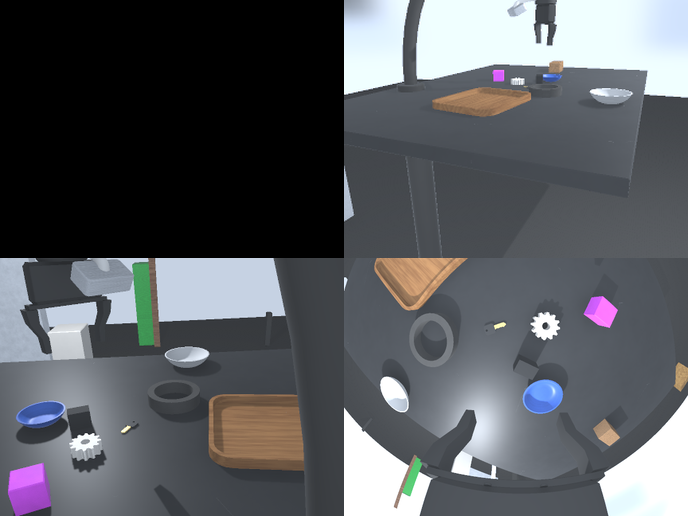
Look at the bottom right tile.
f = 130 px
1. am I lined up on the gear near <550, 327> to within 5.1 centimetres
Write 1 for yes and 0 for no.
0
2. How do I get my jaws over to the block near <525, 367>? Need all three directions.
1.3 centimetres to the right, 1.0 centimetres up, 10.8 centimetres forward
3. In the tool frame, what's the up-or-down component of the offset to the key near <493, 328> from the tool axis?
7.2 centimetres up
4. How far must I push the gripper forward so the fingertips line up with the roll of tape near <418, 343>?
approximately 12.1 centimetres
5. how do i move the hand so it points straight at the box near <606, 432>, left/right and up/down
25.6 centimetres to the right, 17.6 centimetres down
